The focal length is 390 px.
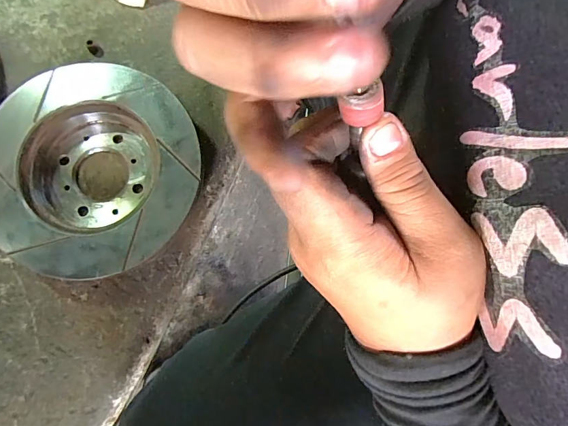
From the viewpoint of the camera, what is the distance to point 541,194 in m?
0.141

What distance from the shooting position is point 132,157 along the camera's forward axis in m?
0.480

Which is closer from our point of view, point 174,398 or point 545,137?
point 545,137

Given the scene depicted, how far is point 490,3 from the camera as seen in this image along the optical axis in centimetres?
16.5

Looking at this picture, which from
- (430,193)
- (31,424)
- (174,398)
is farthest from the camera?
(31,424)

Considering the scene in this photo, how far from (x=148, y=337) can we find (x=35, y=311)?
13.4cm

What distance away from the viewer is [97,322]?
1.470 ft

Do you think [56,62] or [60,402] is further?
[56,62]

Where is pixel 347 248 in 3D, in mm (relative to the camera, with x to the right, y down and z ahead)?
(22, 12, 133)

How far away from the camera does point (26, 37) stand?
1.659ft

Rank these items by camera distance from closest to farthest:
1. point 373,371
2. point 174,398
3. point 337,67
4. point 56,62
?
1. point 337,67
2. point 373,371
3. point 174,398
4. point 56,62

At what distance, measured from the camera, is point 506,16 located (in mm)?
157

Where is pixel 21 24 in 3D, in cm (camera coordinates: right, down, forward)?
(-35.9, -25.8, 51.2)

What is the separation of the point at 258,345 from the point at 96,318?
28.5 cm

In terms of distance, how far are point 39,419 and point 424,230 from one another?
48.3 centimetres

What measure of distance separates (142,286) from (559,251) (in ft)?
1.395

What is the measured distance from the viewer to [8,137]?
43.4 centimetres

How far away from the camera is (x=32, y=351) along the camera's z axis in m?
0.436

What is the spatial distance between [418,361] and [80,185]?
0.451 metres

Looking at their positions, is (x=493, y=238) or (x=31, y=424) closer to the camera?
(x=493, y=238)

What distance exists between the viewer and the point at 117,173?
1.569ft

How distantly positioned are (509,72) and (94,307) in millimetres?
461

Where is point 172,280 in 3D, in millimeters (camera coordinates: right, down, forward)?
(-139, 83, 475)
